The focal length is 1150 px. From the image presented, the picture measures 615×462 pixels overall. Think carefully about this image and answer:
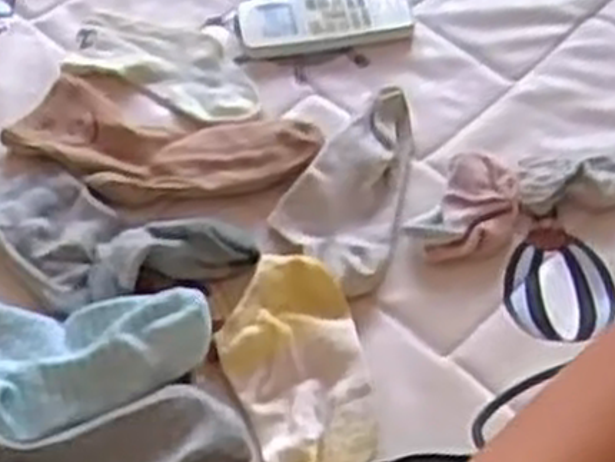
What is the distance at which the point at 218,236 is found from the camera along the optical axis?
70.4 centimetres

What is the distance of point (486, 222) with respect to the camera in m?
0.73

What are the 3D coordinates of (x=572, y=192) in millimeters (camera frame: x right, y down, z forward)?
(172, -26, 754)

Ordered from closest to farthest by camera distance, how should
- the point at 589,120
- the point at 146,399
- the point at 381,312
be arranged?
the point at 146,399, the point at 381,312, the point at 589,120

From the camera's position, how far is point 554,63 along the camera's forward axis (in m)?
0.84

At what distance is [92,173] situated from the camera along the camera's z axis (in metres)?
0.75

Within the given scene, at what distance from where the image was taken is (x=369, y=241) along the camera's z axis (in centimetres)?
73.8

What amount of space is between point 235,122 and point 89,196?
11.8 centimetres

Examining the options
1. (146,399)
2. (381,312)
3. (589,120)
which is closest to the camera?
(146,399)

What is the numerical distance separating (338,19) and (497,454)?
20.59 inches

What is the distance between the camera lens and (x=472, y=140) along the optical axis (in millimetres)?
793

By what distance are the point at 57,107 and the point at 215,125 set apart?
10.9cm

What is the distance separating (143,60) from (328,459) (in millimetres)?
343

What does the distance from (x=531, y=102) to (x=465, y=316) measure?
7.56 inches

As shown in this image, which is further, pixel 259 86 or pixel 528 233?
pixel 259 86

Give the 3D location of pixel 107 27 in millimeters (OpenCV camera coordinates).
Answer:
(-151, -153, 852)

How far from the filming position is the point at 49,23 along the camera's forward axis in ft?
2.84

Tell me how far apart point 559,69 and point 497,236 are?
0.580 ft

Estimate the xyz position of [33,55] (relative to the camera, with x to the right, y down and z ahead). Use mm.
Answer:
(-205, -131, 843)

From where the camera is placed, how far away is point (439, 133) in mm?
803

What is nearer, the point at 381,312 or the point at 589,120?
the point at 381,312

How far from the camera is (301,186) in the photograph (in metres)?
0.74

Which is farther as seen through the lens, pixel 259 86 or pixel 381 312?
pixel 259 86
